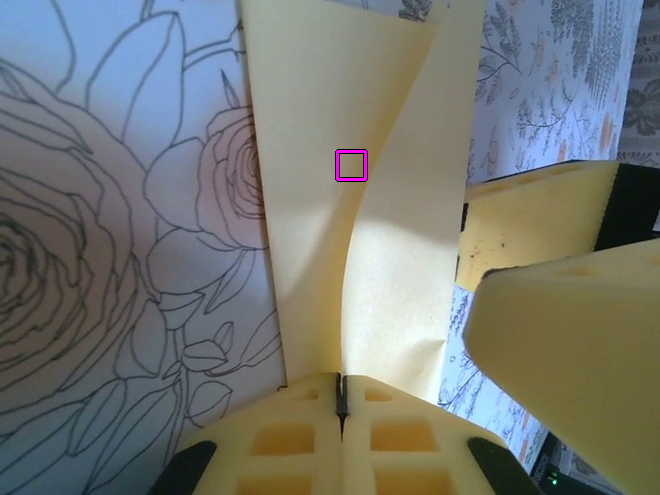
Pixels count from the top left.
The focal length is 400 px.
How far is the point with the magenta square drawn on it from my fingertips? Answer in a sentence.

The gap between the jaw tips and the point with the magenta square drawn on it is about 5.3 cm.

